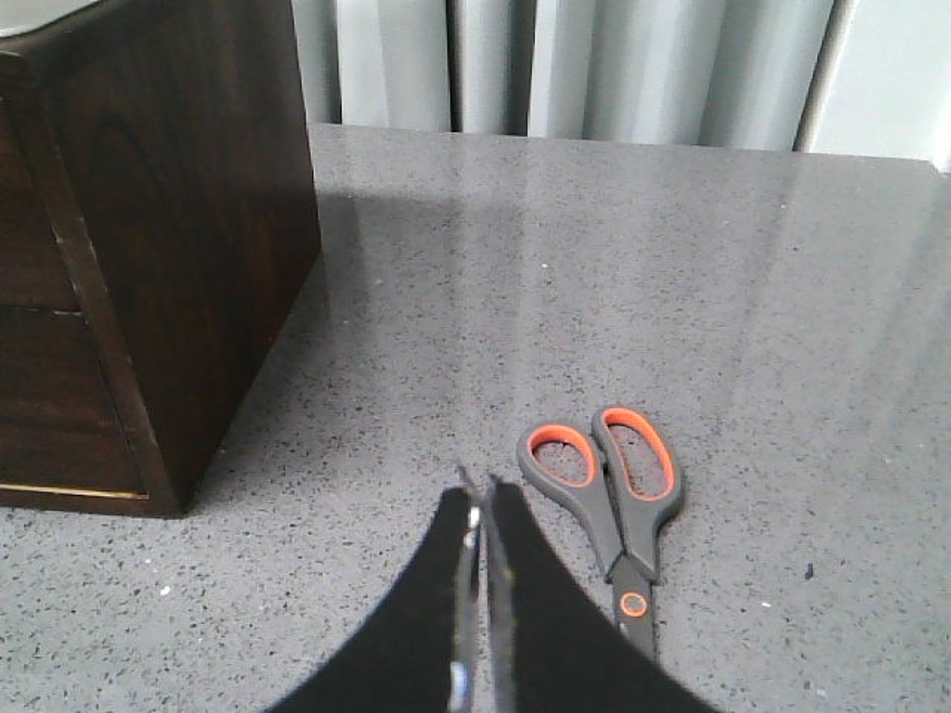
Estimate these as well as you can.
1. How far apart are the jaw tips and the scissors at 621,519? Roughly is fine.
about 23 cm
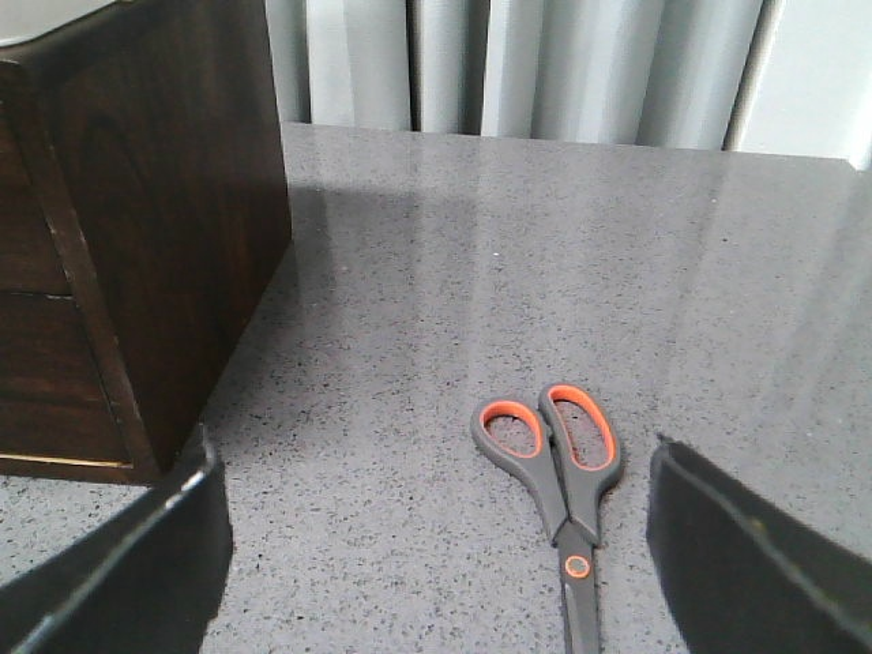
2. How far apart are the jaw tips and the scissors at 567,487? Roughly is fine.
about 23 cm
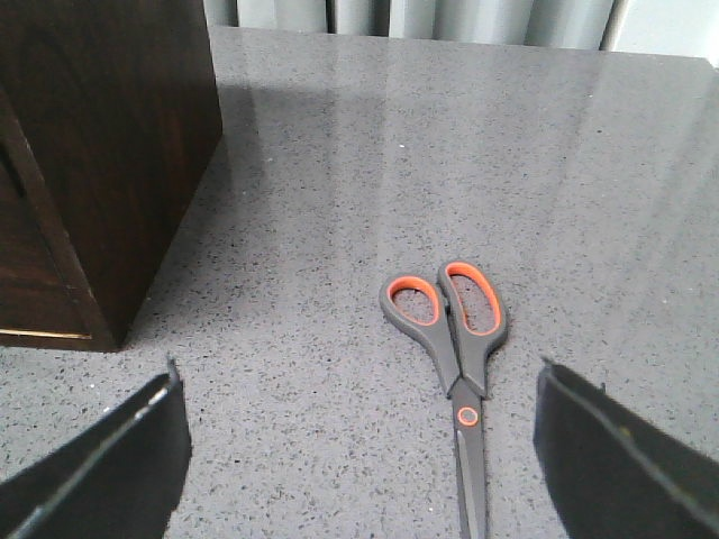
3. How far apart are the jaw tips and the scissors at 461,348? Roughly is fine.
about 21 cm
